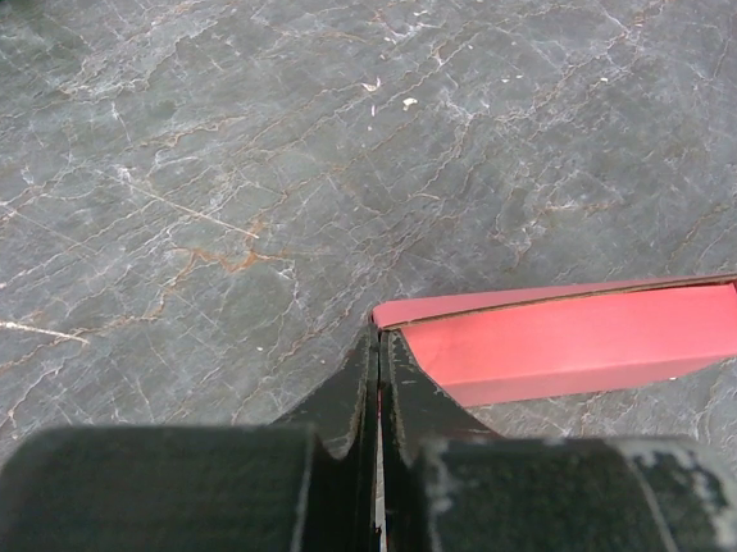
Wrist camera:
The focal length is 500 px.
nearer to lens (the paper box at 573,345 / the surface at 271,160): The paper box at 573,345
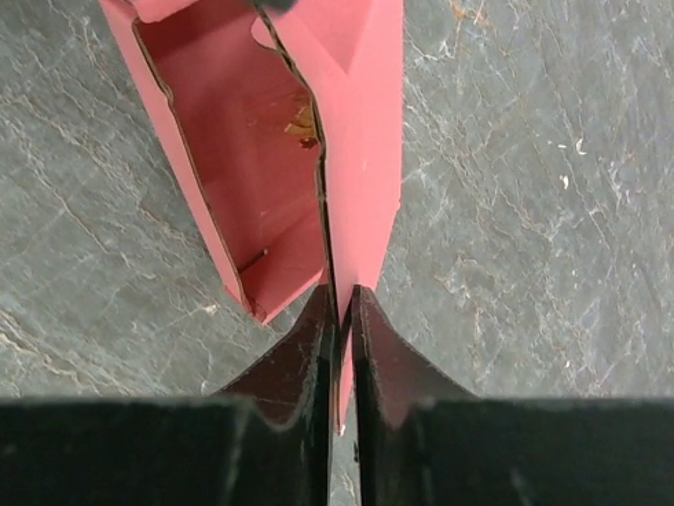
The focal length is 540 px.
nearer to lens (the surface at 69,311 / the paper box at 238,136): The paper box at 238,136
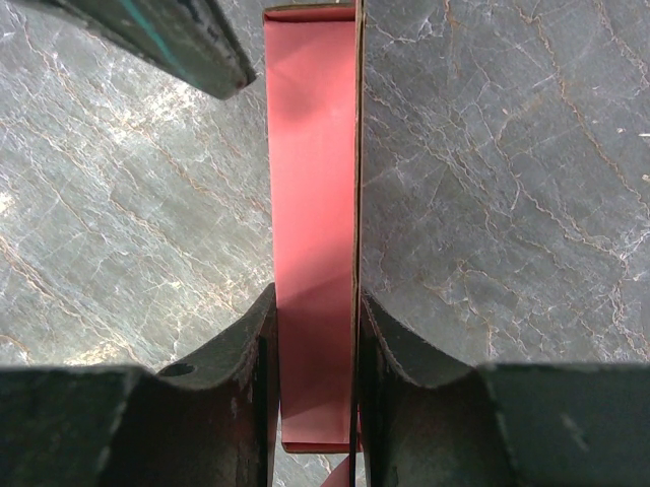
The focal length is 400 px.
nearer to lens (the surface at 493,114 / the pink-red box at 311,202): The pink-red box at 311,202
